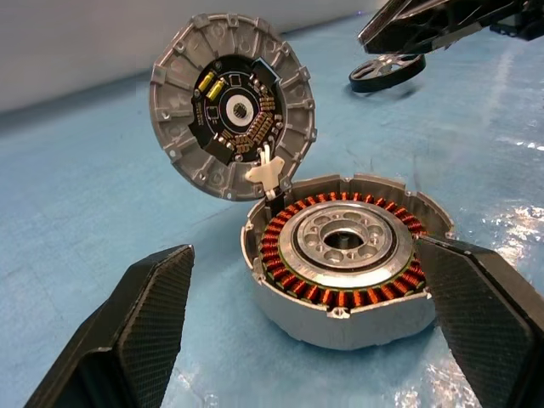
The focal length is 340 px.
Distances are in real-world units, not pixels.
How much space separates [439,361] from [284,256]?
0.074 metres

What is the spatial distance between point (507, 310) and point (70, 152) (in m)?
0.373

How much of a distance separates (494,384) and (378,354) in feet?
0.234

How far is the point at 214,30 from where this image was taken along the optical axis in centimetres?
15.4

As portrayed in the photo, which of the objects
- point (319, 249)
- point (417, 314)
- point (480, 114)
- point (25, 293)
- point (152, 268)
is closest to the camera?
point (152, 268)

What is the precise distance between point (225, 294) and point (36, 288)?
11.2cm

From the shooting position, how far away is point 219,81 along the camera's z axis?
0.527ft

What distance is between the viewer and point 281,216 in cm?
17.3

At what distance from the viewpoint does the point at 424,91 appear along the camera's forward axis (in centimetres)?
36.2

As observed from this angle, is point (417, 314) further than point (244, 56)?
No

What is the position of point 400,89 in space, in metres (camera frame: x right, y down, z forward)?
(0.144, -0.133, 0.375)

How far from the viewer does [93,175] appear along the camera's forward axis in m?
0.286

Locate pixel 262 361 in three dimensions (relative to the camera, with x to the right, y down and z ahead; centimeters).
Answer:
(-0.5, 6.4, 13.9)

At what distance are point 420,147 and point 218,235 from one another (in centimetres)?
17.6

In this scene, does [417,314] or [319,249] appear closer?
[417,314]

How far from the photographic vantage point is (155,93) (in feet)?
0.468

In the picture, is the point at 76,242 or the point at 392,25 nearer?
the point at 392,25

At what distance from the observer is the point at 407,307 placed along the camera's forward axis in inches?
4.63

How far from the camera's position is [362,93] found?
37.6cm

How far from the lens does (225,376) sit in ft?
0.444

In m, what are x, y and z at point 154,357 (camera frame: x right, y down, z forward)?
(-0.027, 0.034, 0.075)

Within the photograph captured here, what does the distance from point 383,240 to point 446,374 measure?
56 millimetres

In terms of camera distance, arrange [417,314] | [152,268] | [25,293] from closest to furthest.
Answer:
[152,268] < [417,314] < [25,293]
